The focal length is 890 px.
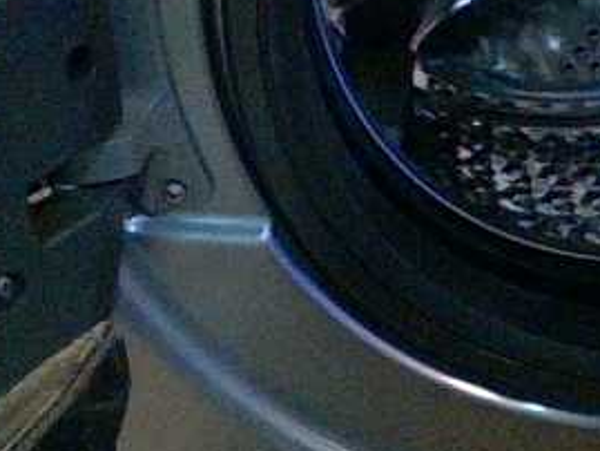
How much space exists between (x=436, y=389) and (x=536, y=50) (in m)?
0.442

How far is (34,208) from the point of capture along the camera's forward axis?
1.021 feet

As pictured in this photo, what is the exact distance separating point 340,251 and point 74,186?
11.0cm

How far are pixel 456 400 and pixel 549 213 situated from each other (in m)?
0.307

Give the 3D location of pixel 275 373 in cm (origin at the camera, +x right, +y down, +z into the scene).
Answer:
(-1.0, 6.6, 40.5)

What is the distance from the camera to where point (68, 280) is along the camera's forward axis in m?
0.320

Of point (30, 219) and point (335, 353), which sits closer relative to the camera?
point (30, 219)

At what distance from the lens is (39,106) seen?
279 mm

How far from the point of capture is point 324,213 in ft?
1.185

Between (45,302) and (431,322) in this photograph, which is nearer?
(45,302)

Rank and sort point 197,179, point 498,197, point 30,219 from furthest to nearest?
point 498,197 → point 197,179 → point 30,219

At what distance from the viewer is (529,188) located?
694 mm

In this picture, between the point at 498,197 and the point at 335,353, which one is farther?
the point at 498,197

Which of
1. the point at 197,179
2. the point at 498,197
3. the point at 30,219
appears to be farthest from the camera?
the point at 498,197

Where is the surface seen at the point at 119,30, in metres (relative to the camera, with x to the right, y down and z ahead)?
(-0.063, -0.069, 0.318)

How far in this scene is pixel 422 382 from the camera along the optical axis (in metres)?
0.398

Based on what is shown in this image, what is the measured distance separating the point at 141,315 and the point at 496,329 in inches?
6.10

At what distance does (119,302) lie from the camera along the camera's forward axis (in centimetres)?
38.5

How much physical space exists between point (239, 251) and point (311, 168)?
0.155 ft

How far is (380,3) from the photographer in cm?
73.9

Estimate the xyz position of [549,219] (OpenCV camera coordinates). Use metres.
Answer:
(0.190, -0.004, 0.662)

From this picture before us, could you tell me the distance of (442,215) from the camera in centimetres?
42.8

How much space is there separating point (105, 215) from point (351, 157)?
0.100 metres
